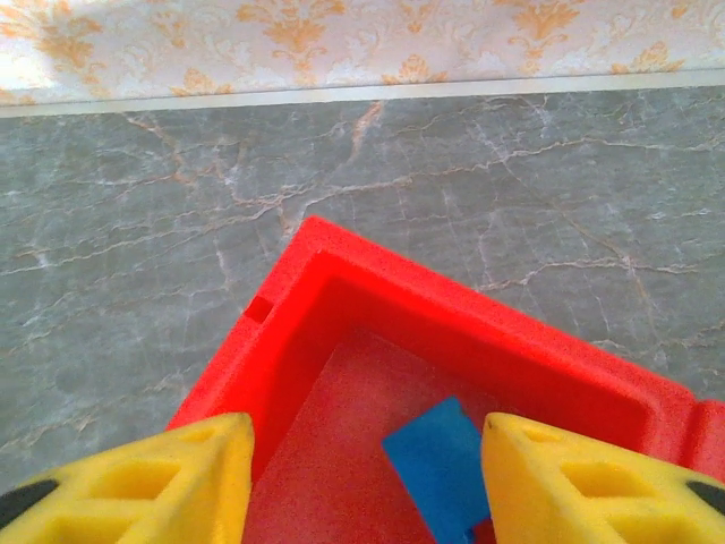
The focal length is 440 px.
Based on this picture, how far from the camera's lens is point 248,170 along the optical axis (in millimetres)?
249

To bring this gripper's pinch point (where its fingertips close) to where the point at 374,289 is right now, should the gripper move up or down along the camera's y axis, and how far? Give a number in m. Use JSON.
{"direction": "up", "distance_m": 0.028}

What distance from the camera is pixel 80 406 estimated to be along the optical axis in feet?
0.672

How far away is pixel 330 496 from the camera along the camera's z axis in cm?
17.9

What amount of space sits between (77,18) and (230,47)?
0.278ft

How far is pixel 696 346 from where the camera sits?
192mm

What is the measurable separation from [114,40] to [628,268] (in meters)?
0.311

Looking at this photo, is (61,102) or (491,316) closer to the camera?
(491,316)

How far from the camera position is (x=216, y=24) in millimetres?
252

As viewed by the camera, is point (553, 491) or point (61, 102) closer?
point (553, 491)

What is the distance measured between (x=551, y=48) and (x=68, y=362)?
31.4 centimetres

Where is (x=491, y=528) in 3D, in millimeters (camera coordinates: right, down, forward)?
(47, 98, 165)

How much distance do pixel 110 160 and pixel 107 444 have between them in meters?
0.161

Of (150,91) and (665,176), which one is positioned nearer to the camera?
(665,176)

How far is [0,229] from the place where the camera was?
0.248 m

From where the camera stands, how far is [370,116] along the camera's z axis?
0.257 meters

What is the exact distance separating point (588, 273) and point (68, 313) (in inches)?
10.18

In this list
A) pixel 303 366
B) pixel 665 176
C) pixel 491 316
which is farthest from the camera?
pixel 665 176

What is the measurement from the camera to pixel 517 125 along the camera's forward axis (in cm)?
24.6

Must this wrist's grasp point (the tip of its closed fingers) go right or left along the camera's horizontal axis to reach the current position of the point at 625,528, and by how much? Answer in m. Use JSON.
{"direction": "right", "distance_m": 0.034}

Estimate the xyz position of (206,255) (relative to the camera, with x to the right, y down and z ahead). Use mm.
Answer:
(-84, -7, 230)

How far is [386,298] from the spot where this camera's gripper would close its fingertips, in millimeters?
55

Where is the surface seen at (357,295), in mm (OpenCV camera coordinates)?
(-3, 9, 153)

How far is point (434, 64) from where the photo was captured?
26.9 cm

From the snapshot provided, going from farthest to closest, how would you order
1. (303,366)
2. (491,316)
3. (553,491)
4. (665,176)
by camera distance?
1. (665,176)
2. (303,366)
3. (491,316)
4. (553,491)

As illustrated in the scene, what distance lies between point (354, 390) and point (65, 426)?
0.442 feet

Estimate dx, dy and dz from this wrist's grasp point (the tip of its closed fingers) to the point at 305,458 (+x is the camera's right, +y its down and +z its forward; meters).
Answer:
(-0.026, 0.044, 0.091)
